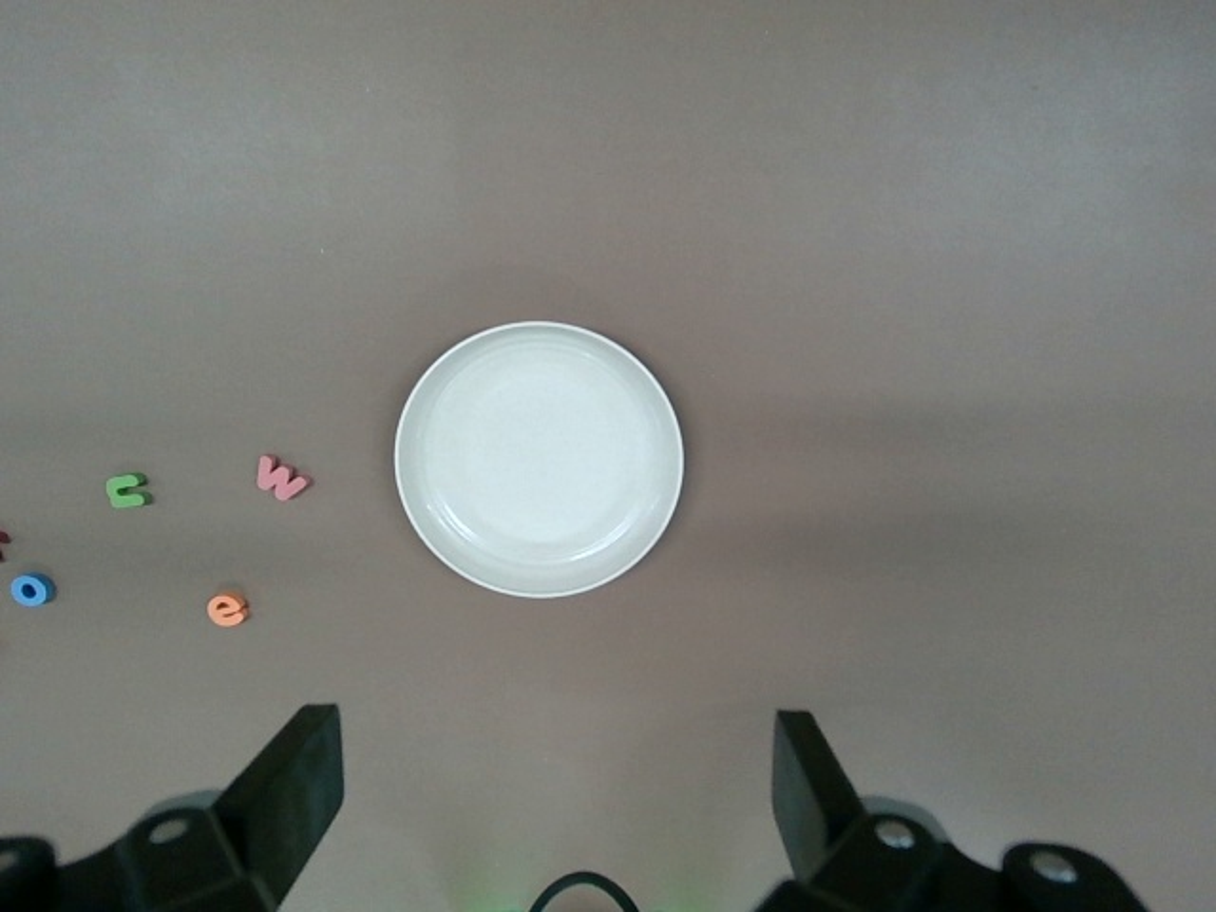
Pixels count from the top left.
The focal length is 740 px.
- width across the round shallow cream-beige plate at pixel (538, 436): 19.8 centimetres
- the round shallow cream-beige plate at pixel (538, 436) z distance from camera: 52.0 centimetres
